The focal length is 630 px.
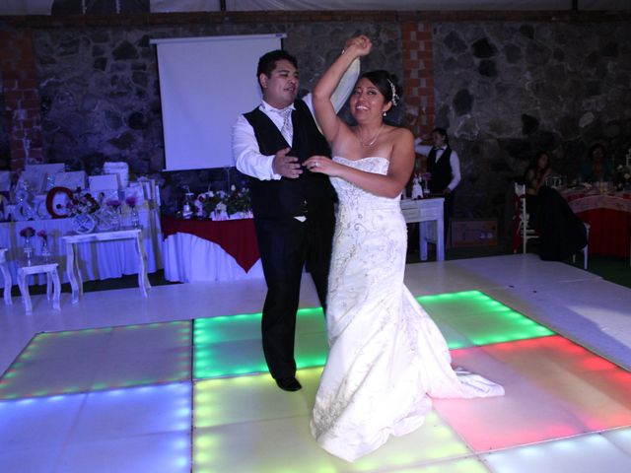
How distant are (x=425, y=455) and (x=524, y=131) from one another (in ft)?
23.6

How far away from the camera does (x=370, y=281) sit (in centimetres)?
283

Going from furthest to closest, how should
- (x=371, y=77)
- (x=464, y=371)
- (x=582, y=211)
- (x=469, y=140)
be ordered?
(x=469, y=140)
(x=582, y=211)
(x=464, y=371)
(x=371, y=77)

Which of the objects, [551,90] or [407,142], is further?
[551,90]

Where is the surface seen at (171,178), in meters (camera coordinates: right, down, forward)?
(-1.86, -0.74, 8.09)

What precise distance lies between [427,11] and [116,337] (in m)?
6.17

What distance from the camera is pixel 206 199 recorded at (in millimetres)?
6500

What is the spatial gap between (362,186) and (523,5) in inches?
285

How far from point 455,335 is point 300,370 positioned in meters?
1.14

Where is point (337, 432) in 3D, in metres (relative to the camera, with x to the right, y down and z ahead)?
(0.09, 0.83, 2.67)

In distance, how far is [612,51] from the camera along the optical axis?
29.9 ft

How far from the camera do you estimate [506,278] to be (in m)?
5.79

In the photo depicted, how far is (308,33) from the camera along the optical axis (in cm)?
823

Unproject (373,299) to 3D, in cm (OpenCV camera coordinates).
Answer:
(26, 28, 281)

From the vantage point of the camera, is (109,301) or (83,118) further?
(83,118)

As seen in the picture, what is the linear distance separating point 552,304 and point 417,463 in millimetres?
2709

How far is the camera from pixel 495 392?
10.4 feet

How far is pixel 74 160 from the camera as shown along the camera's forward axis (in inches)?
309

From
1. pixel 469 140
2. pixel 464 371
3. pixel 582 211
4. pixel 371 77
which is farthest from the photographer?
pixel 469 140

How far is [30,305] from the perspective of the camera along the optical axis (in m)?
5.37

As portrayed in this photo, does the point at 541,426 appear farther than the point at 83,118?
No

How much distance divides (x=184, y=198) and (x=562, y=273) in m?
3.93

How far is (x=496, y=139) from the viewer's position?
8.85 meters
